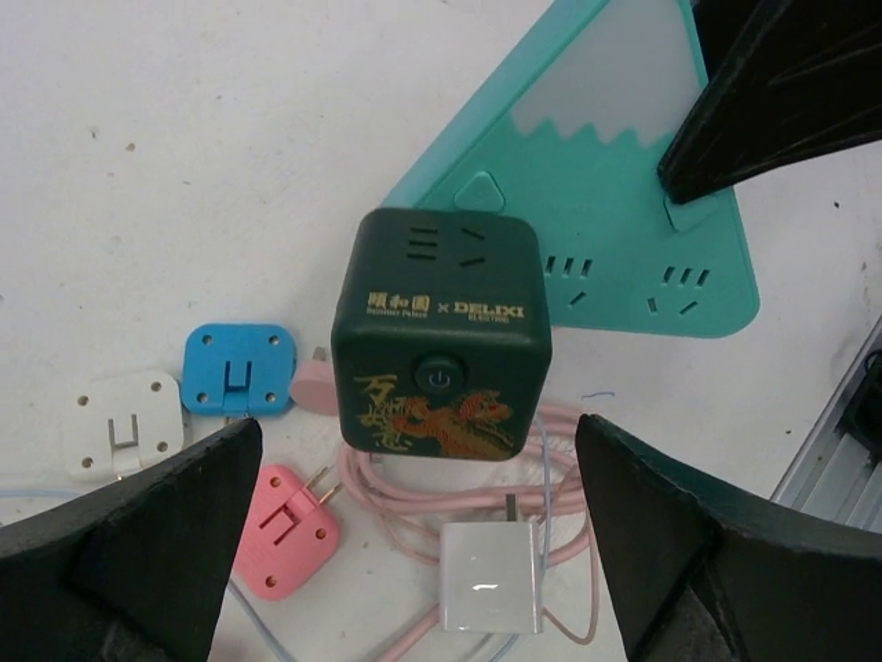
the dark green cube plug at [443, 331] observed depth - 12.6 centimeters
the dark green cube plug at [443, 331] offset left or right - right 0.7 centimeters
